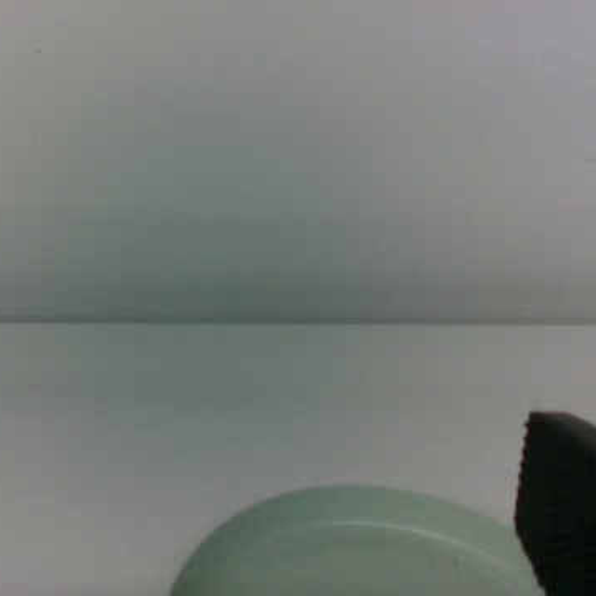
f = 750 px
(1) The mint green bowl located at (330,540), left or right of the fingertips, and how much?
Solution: 6.3 centimeters right.
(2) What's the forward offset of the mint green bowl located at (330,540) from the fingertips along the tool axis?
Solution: 22.9 centimeters.
